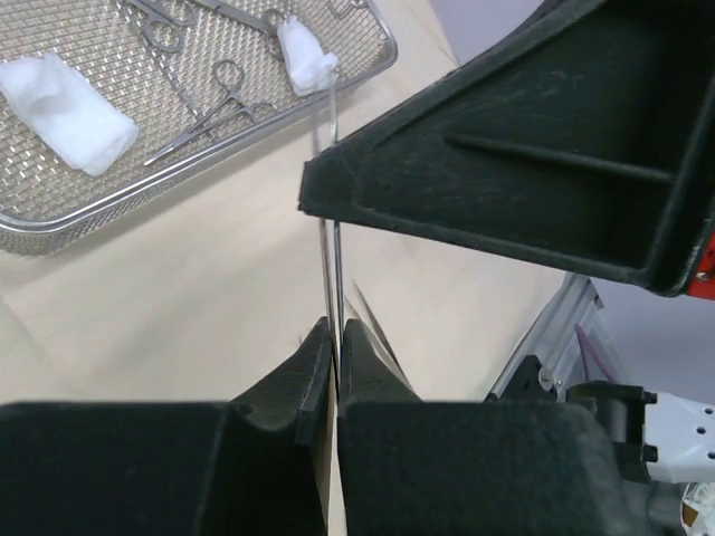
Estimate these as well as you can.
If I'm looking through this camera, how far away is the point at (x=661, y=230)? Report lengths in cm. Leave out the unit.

9.3

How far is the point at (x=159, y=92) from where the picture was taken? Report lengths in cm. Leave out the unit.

32.1

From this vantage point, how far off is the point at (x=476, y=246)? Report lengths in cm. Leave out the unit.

10.3

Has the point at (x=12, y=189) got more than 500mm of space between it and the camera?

No

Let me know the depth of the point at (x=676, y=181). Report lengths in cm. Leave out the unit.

9.0

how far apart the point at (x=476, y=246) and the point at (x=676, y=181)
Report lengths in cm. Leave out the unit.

4.3

